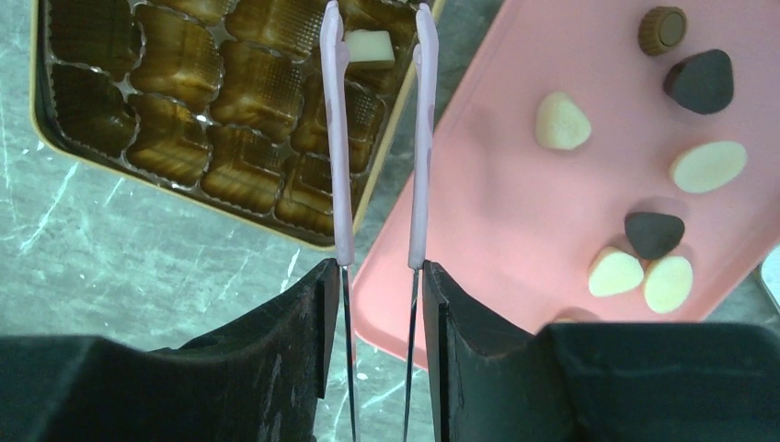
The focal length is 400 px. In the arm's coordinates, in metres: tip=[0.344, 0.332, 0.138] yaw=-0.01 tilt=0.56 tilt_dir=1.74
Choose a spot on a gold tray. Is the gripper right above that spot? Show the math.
Gold tray: pixel (177, 100)
Where the gripper would land: (408, 191)
Gap right in the picture ≈ -0.119 m
Gap up in the picture ≈ 0.058 m
Picture right, in the arm's axes = (cos(yaw), sin(yaw)) = (cos(-0.01), sin(-0.01)) = (1.000, -0.010)
Picture up, in the arm's axes = (-sin(yaw), cos(yaw)) = (0.010, 1.000)
Move = gap right × picture right + gap up × picture up = -0.119 × (1.000, -0.010) + 0.058 × (0.010, 1.000) = (-0.118, 0.059) m
New position = tip + move = (0.344, 0.332) + (-0.118, 0.059) = (0.226, 0.391) m
Length of the move = √((-0.118)² + 0.059²) = 0.132 m
Lined up (within 0.02 m)? 0.132 ≥ 0.02, so no
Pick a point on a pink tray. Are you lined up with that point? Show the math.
Pink tray: pixel (532, 204)
Where the gripper would land: (408, 191)
Gap right in the picture ≈ 0.081 m
Gap up in the picture ≈ -0.008 m
Picture right, in the arm's axes = (cos(yaw), sin(yaw)) = (cos(-0.01), sin(-0.01)) = (1.000, -0.010)
Picture up, in the arm's axes = (-sin(yaw), cos(yaw)) = (0.010, 1.000)
Move = gap right × picture right + gap up × picture up = 0.081 × (1.000, -0.010) + (-0.008) × (0.010, 1.000) = (0.081, -0.009) m
New position = tip + move = (0.344, 0.332) + (0.081, -0.009) = (0.425, 0.323) m
Length of the move = √(0.081² + (-0.009)²) = 0.081 m
Lined up (within 0.02 m)? 0.081 ≥ 0.02, so no
